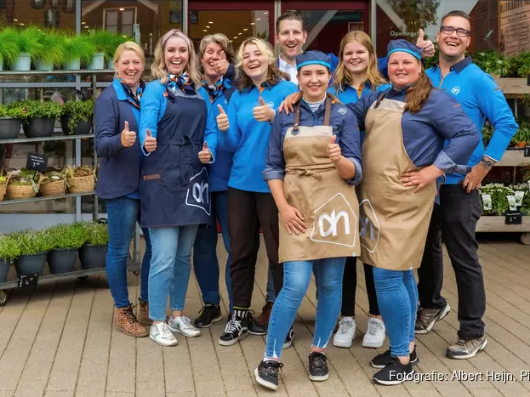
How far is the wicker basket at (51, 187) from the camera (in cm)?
633.2
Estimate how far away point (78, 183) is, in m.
6.461
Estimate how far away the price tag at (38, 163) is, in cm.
621.9
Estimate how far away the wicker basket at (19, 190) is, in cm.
620.3
